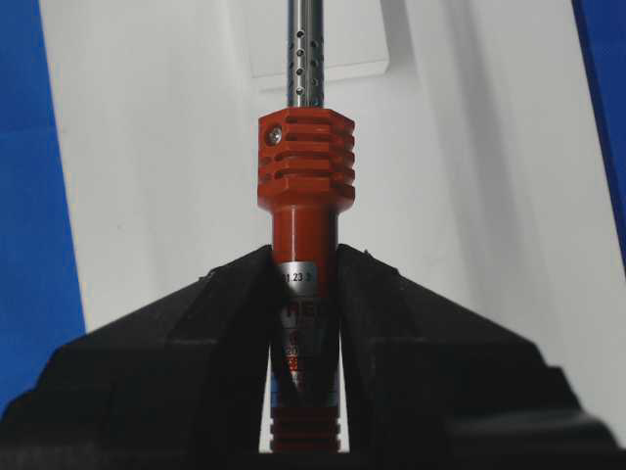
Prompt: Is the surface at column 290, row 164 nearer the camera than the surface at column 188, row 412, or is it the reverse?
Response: the surface at column 188, row 412

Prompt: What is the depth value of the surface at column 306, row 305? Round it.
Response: 15 cm

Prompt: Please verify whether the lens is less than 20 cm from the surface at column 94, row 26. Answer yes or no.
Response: no

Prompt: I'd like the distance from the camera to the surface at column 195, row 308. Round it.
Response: 10 cm

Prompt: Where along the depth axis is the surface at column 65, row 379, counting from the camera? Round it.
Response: 8 cm

